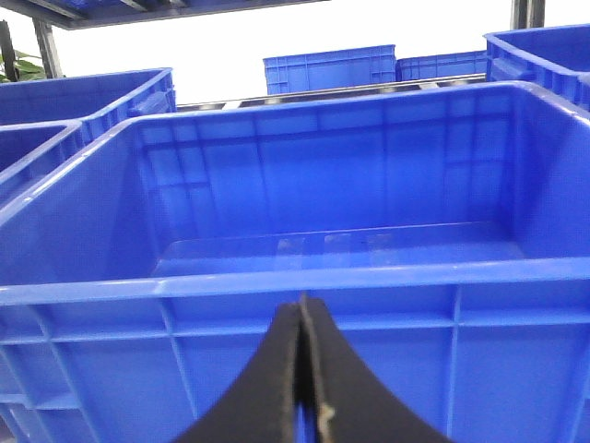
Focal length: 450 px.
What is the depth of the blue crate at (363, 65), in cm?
137.4
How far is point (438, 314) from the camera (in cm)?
20.6
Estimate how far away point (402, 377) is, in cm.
22.7
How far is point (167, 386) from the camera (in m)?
0.243
